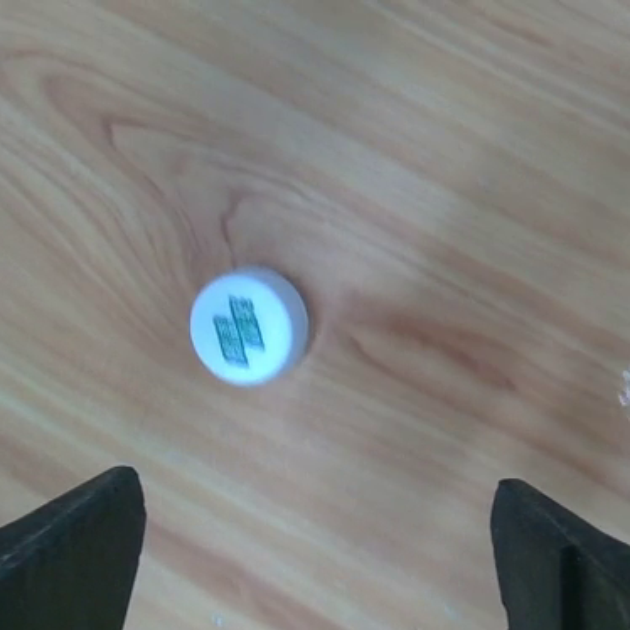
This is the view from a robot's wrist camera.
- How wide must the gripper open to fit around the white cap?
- 31 mm
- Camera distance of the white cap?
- 187 mm
